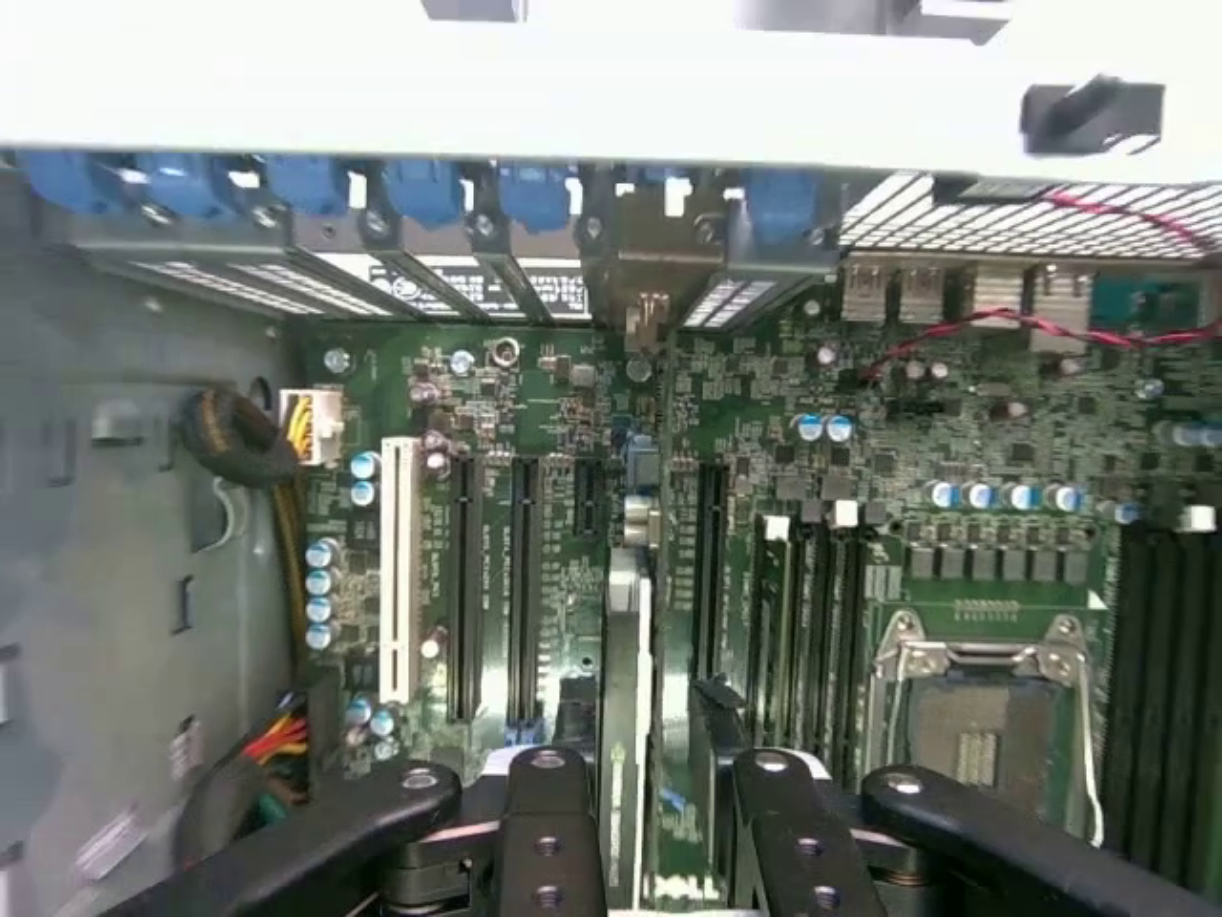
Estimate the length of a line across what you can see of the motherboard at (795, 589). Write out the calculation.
Actual size ≈ 27.4 cm
Edge pixels: (309, 633), (1121, 561)
Size in the image = √((1121 - 309)² + (633 - 561)²) = 815 px
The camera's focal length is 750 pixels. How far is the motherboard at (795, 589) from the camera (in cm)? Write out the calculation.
Distance = focal length × actual size / size in the image = 750 × 27.4 / 815 = 25.2 cm
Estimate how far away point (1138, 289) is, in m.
0.240
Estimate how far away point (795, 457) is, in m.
0.250
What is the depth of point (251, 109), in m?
0.097
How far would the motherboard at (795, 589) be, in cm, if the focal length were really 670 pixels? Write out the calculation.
Distance = focal length × actual size / size in the image = 670 × 27.4 / 815 = 22.5 cm
